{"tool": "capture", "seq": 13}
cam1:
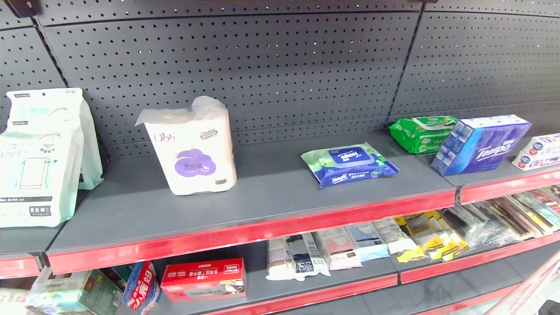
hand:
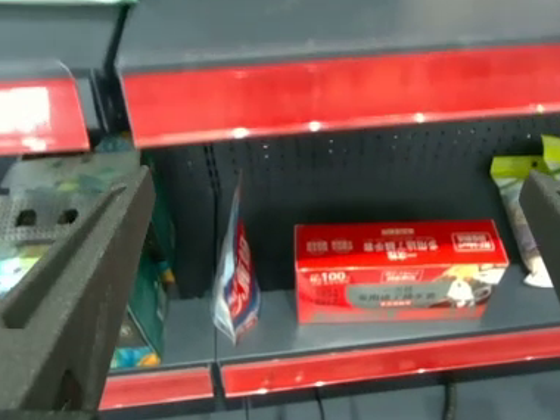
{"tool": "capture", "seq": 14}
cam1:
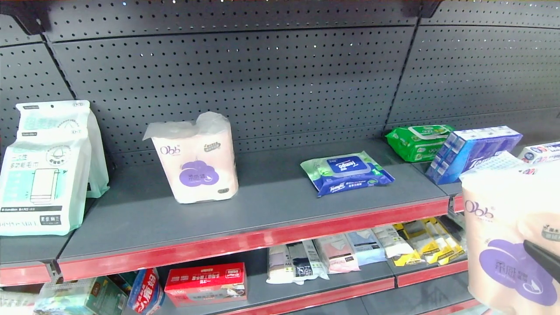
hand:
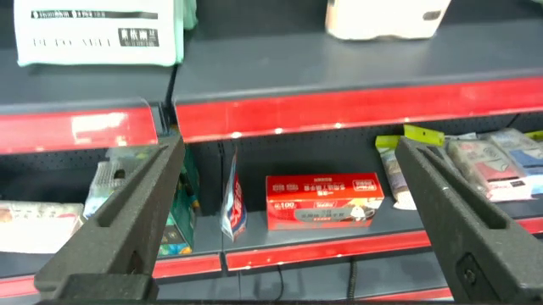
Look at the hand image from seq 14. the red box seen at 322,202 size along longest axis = 240 mm
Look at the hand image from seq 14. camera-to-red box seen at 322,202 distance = 567 mm
